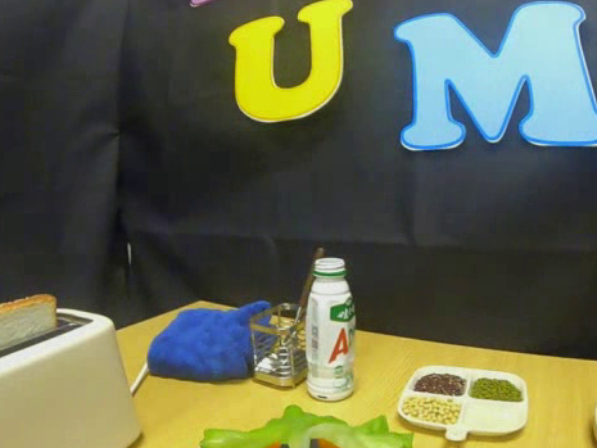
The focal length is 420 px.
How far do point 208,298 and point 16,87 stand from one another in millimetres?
827

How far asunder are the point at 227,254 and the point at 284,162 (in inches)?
10.94

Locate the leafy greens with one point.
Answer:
[298,433]

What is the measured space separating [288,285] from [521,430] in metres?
0.57

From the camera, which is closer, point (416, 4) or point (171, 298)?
point (416, 4)

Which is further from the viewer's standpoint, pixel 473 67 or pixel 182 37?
pixel 182 37

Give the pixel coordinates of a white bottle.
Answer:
(331, 333)

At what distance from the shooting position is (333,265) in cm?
50.6

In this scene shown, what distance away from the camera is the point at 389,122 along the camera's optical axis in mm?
718

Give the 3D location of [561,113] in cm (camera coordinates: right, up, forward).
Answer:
(40.1, 21.3, 54.1)

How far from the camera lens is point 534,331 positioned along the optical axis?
597 millimetres

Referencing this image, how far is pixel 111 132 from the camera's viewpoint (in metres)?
1.12

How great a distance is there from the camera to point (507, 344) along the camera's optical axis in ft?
2.04

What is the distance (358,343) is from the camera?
689 millimetres

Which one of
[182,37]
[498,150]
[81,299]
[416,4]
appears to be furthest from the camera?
[81,299]

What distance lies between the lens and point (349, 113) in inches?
29.91

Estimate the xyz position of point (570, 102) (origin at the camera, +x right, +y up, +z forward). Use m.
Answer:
(0.415, 0.235, 0.529)

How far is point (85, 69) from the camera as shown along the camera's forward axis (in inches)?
40.16

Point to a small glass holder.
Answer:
(279,343)

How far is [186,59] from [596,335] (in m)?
1.12

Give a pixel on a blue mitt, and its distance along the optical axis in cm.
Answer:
[208, 340], 58.3 cm

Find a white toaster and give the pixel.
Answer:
[22,413]
